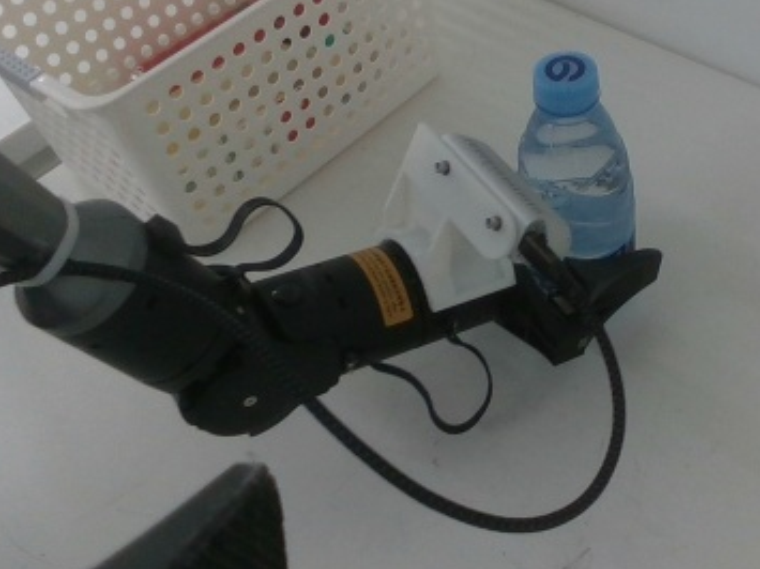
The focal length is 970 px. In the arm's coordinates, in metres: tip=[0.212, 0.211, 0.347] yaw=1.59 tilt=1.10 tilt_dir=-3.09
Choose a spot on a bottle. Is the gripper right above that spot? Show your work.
Bottle: pixel (574, 159)
Going straight down, the gripper lands: below the picture
Offset right in the picture ≈ 0.003 m
Offset up in the picture ≈ 0.312 m
Picture right, in the arm's axes = (cos(yaw), sin(yaw)) = (cos(1.59), sin(1.59)) = (-0.019, 1.000)
Picture up, in the arm's axes = (-sin(yaw), cos(yaw)) = (-1.000, -0.019)
Move = offset right * picture right + offset up * picture up = 0.003 * (-0.019, 1.000) + 0.312 * (-1.000, -0.019) = (-0.312, -0.003) m
Target = tip + move = (0.212, 0.211) + (-0.312, -0.003) = (-0.100, 0.208) m
Distance to move = sqrt((-0.312)^2 + (-0.003)^2) = 0.312 m
Lined up (within 0.02 m)? 0.312 >= 0.02, so no
